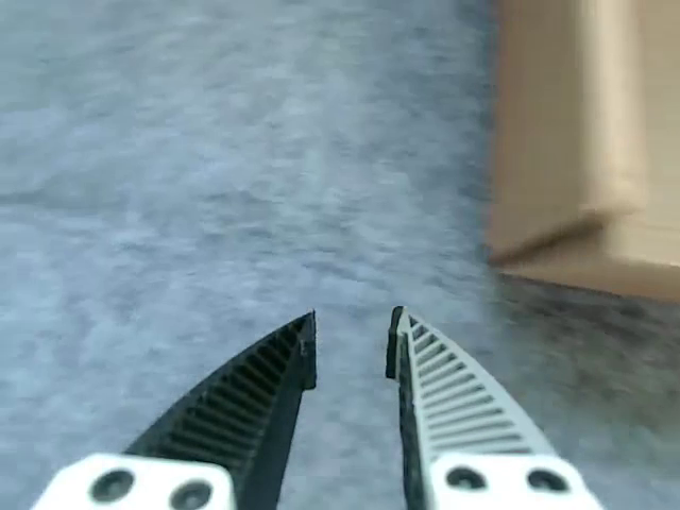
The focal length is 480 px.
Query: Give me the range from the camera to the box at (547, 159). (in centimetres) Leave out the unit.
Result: 10.3
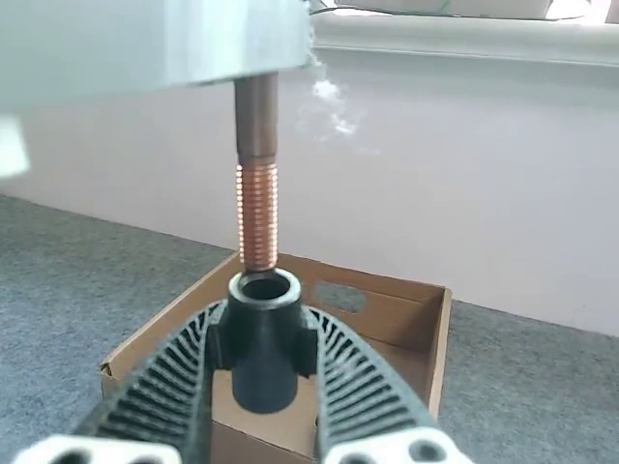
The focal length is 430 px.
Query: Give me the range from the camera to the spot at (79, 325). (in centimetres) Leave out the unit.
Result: 39.9
